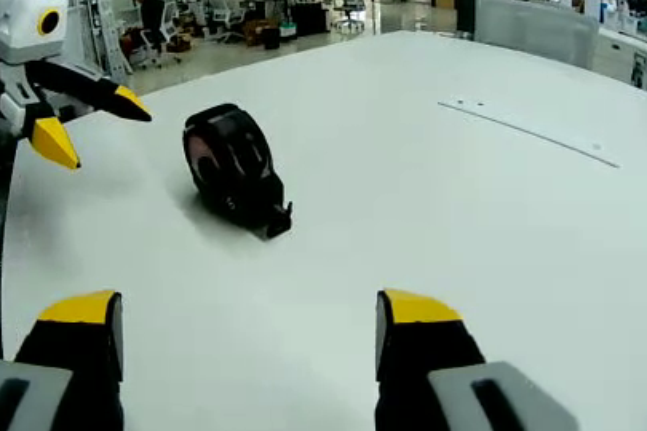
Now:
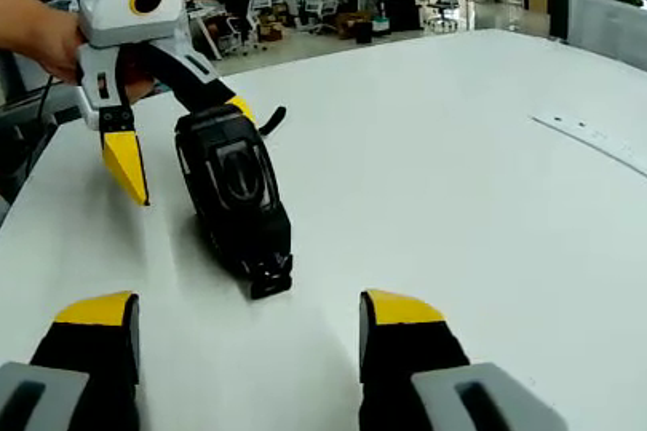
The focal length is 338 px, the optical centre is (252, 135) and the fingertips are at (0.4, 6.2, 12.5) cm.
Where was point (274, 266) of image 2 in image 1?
[278, 212]
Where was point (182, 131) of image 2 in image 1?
[197, 125]
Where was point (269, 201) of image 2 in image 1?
[269, 168]
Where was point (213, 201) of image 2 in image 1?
[232, 170]
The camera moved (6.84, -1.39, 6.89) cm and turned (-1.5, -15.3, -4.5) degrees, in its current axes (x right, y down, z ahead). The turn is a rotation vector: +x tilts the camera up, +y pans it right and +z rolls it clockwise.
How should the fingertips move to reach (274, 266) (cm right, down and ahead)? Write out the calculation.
Match in image 1: (278, 212)
Lens distortion: small
Corrected for the turn = (278, 212) rotated by (1.5, 15.3, 4.5) degrees = (366, 212)
Shift in x = 366 - 274 = 92 px
Pixels from centre = 366 - 252 = 114 px
Depth = (focal length * move right - pixels from centre * move ahead) / shift = (338 * 6.84 - 114 * 6.89) / 92 = (2311.92 - 785.46) / 92 = 1526.46 / 92 = 16.6 cm
Right of the camera ≈ 1.2 cm
Down from the camera ≈ 6.7 cm
From the fingertips = (right, down, depth) - fingertips = (1.2, 6.7, 16.6) - (0.4, 6.2, 12.5) = (0.8, 0.5, 4.1) cm
If I closed now, would that point be between the fingertips? no
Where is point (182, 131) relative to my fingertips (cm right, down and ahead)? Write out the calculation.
Match in image 1: (197, 125)
Lens distortion: small
Corrected for the turn = (197, 125) rotated by (1.5, 15.3, 4.5) degrees = (289, 115)
Shift in x = 289 - 182 = 107 px
Pixels from centre = 289 - 252 = 37 px
Depth = (focal length * move right - pixels from centre * move ahead) / shift = (338 * 6.84 - 37 * 6.89) / 107 = (2311.92 - 254.93) / 107 = 2056.99 / 107 = 19.2 cm
Right of the camera = (x - centre x) * depth / focal length = (182 - 252) * 19.2 / 338 = -4.0 cm
Down from the camera = (y - centre y) * depth / focal length = (131 - 135) * 19.2 / 338 = -0.2 cm
From the fingertips = (right, down, depth) - fingertips = (-4.0, -0.2, 19.2) - (0.4, 6.2, 12.5) = (-4.4, -6.4, 6.7) cm
If I closed now, would that point be between the fingertips? no
